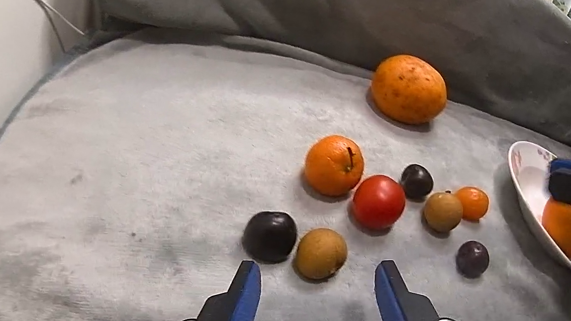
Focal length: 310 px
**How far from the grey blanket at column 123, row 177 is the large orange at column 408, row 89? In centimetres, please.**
approx. 22.7 cm

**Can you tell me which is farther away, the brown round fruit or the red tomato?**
the red tomato

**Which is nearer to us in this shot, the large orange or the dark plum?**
the dark plum

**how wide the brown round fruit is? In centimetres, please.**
approx. 2.4 cm

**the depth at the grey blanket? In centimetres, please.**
approx. 15.5 cm

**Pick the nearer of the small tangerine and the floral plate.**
the small tangerine

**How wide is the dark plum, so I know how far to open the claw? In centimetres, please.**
approx. 2.8 cm

